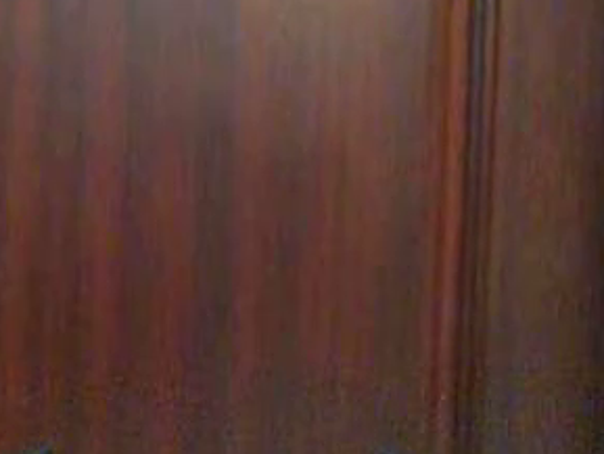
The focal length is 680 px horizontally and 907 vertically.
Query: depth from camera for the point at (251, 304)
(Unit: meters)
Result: Estimated at 0.536 m.
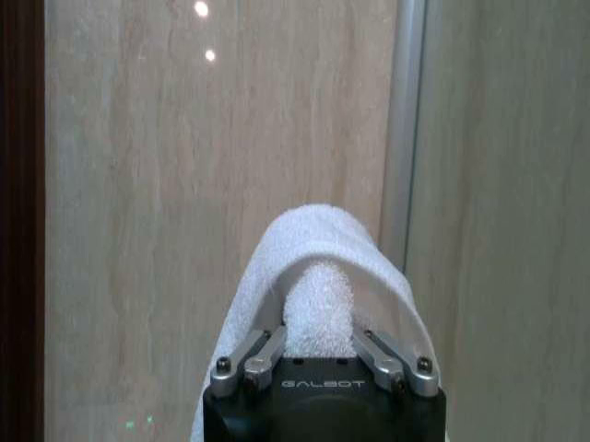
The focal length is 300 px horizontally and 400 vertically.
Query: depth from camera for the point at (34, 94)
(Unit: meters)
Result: Estimated at 0.376 m.
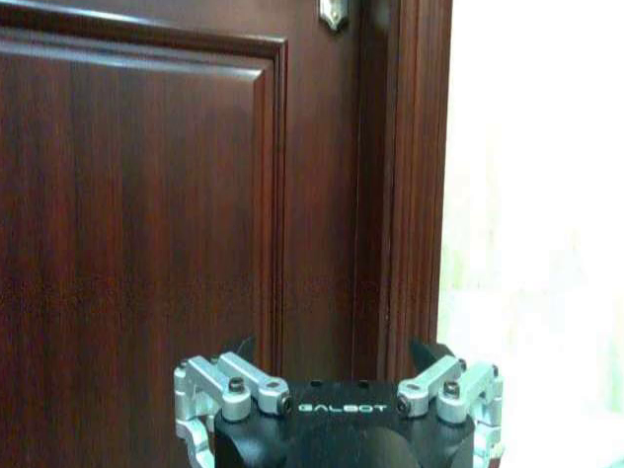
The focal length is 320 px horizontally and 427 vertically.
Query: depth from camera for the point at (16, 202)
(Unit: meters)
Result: Estimated at 0.423 m.
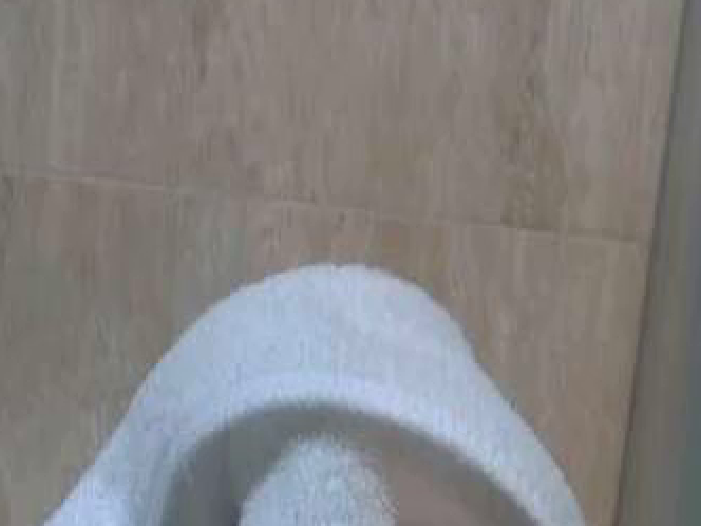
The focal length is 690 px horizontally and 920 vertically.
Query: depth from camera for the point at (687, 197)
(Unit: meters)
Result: Estimated at 0.378 m.
